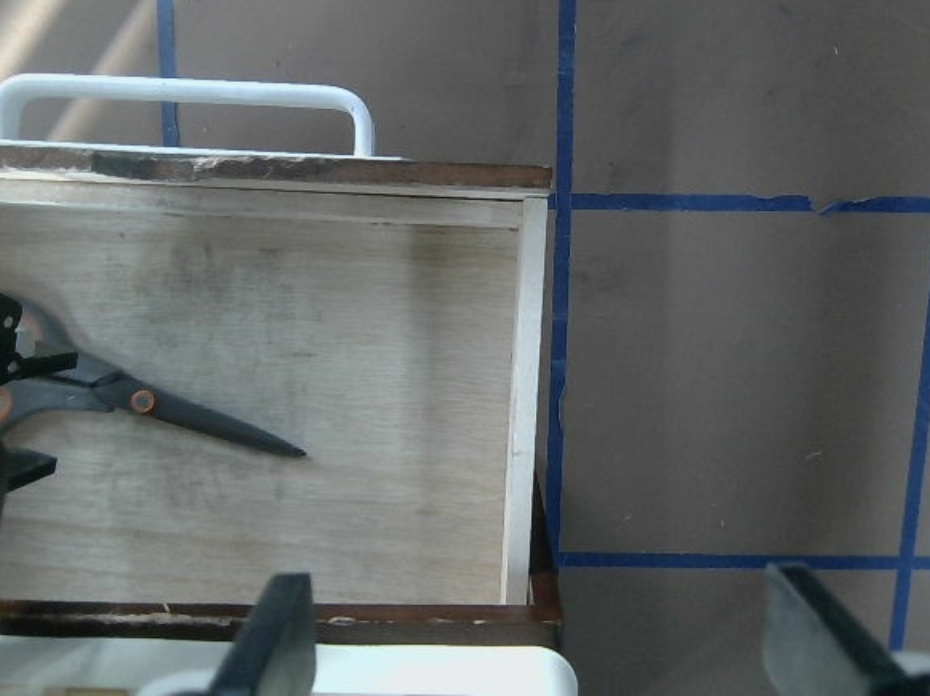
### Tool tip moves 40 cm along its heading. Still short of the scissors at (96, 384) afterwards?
No.

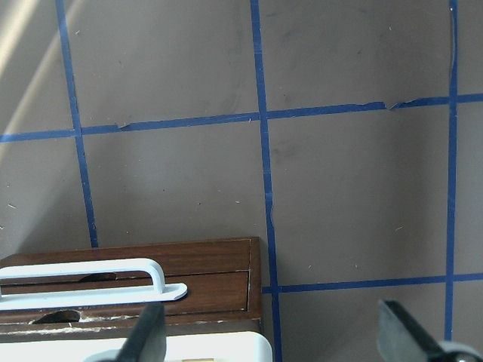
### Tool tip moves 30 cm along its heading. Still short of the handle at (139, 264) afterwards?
No.

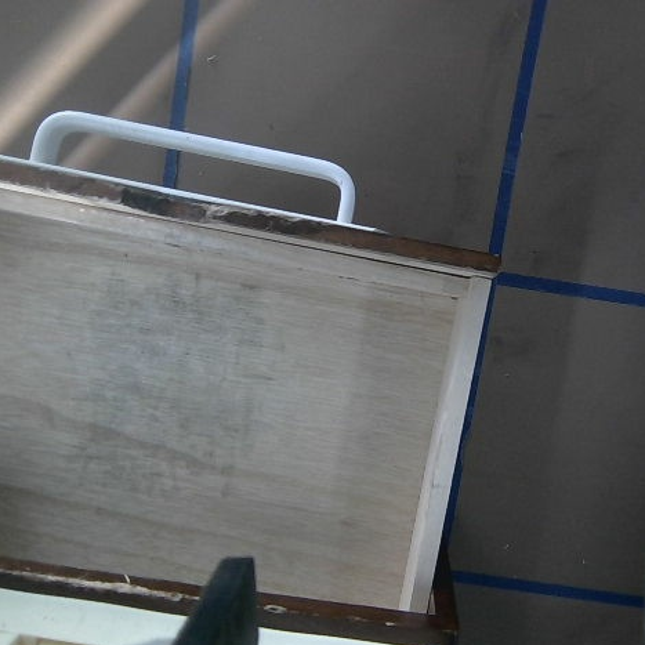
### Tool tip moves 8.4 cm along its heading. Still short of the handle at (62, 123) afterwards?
Yes.

